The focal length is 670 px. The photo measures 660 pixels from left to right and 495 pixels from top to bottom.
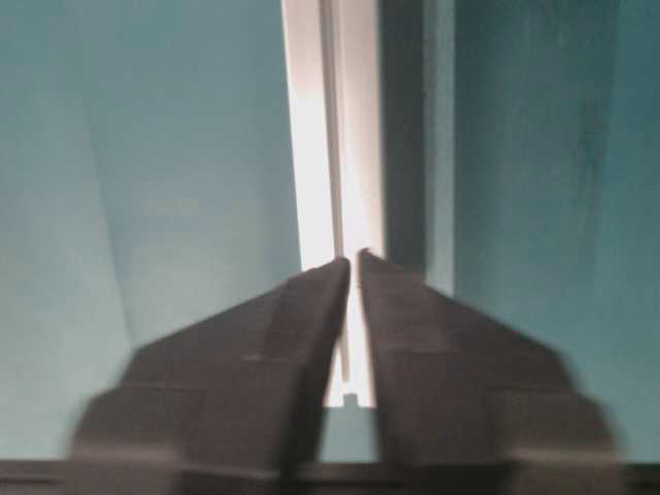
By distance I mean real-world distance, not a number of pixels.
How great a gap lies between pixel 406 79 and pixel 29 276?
0.628ft

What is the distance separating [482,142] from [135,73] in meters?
0.142

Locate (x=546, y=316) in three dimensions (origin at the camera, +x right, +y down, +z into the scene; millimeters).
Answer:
(96, 26, 293)

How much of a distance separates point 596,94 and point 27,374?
288 mm

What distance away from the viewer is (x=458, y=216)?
28.0 cm

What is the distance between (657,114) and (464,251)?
91mm

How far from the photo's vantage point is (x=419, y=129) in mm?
268

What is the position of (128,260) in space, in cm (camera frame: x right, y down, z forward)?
(-8.9, 0.2, 30.2)

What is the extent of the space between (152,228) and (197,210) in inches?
0.89

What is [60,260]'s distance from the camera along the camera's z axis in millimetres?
304

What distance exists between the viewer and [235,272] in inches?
11.82

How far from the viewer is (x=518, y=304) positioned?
292 millimetres

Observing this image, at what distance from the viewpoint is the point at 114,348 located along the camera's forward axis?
0.320 meters

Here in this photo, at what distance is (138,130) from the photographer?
0.915ft

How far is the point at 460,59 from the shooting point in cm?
25.7

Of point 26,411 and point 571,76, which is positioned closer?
point 571,76

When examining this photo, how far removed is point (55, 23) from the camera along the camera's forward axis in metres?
0.264

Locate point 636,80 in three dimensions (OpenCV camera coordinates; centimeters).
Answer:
(11.8, -6.7, 25.3)

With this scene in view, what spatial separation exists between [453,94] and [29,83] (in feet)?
0.563

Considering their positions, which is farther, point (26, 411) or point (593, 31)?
point (26, 411)
